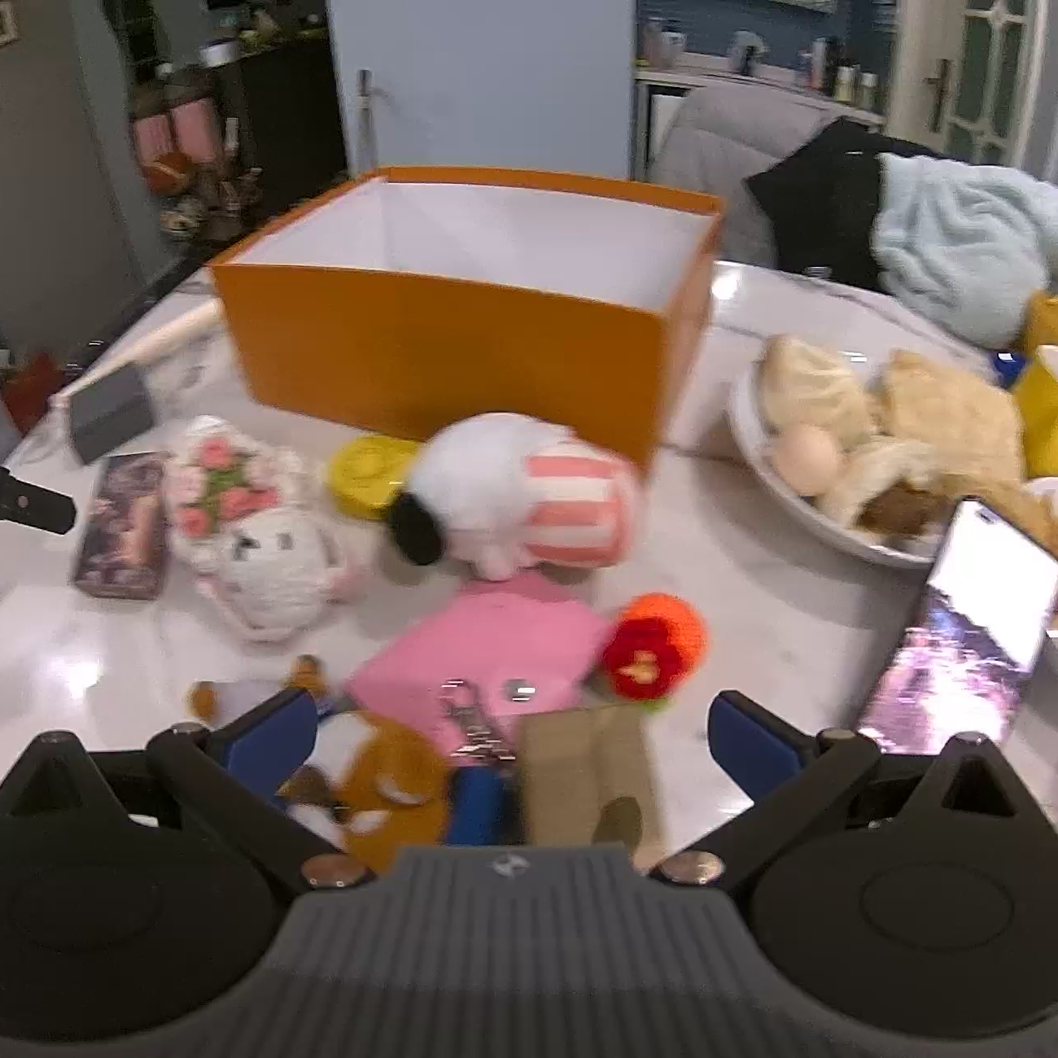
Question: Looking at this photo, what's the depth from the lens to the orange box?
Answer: 0.295 meters

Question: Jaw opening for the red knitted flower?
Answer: 0.029 meters

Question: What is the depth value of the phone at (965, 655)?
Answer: 0.220 meters

